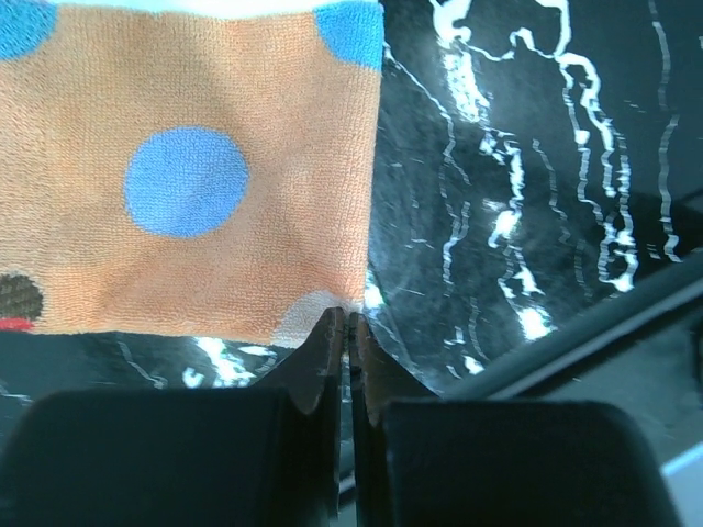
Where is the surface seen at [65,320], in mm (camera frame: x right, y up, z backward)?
(-112, -20, -164)

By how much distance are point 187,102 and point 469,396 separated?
21.3 centimetres

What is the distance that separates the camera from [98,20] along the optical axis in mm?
151

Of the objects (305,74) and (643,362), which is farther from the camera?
(643,362)

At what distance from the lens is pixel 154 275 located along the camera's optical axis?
0.556 feet

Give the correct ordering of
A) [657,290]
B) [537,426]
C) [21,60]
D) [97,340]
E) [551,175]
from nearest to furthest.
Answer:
[537,426] → [21,60] → [97,340] → [551,175] → [657,290]

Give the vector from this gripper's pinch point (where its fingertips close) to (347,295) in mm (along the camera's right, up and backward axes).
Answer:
(0, 9, -3)

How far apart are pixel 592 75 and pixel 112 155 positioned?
22.0cm

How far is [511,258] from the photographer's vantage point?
0.23 metres

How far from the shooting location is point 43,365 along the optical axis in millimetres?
188

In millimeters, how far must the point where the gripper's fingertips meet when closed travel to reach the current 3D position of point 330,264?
24

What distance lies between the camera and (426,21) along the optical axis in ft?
0.60

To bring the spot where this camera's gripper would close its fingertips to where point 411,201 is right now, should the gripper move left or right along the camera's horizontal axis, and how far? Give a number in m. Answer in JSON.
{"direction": "right", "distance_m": 0.030}

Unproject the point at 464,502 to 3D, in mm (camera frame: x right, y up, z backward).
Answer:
(8, -16, -29)

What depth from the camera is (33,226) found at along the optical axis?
15.7 centimetres

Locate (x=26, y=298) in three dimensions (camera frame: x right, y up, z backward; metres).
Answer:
(-0.123, -0.012, -0.159)

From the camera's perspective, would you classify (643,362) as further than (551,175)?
Yes

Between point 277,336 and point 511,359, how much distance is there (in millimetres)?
153

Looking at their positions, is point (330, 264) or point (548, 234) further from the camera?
point (548, 234)

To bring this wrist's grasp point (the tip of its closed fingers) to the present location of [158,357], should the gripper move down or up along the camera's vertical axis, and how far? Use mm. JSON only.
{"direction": "down", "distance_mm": 23}

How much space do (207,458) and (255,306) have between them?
14.1 cm

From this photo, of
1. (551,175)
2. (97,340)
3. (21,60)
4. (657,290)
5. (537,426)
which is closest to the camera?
(537,426)

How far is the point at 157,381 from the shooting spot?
0.20m

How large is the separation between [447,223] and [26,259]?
0.588ft

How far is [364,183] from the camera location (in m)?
0.15

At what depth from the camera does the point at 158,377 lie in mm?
203

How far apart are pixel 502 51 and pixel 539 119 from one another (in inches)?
1.50
